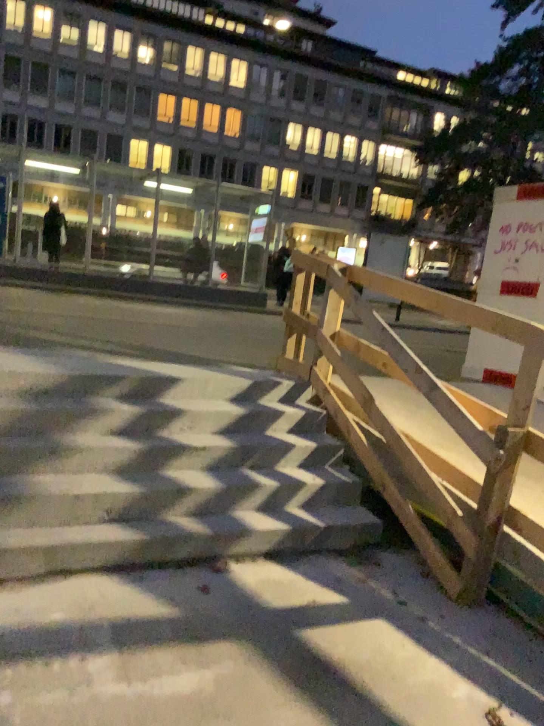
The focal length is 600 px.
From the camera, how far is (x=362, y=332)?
165 inches

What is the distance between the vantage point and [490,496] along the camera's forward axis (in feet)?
10.2

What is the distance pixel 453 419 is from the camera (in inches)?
130

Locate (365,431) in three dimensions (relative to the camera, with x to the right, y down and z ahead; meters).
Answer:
(0.68, 0.54, 4.28)

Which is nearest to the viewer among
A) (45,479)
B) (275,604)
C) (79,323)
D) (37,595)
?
(37,595)

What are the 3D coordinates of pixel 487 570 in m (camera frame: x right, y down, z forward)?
(1.17, 1.16, 3.24)

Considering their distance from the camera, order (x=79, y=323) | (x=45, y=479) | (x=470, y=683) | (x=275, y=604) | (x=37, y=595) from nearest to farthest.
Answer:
(x=470, y=683) < (x=37, y=595) < (x=275, y=604) < (x=45, y=479) < (x=79, y=323)

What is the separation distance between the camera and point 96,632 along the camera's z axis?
270 centimetres

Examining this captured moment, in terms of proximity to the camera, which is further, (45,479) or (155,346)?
(155,346)

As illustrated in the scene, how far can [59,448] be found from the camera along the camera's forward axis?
3.65 m

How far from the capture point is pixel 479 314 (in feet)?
11.2

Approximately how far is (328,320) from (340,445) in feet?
3.20

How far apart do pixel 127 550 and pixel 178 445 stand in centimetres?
91

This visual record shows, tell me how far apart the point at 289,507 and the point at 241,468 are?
0.42 meters

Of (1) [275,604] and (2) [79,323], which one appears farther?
(2) [79,323]

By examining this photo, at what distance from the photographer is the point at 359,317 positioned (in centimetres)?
425

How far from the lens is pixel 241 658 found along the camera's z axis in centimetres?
263

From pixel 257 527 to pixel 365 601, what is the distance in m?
0.75

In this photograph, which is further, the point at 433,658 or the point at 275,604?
the point at 275,604

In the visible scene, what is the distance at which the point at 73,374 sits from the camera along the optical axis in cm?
412

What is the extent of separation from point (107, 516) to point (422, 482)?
6.16 ft

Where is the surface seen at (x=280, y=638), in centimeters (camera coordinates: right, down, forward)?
(4, 133, 282)

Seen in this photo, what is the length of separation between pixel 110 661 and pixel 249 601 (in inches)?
31.6
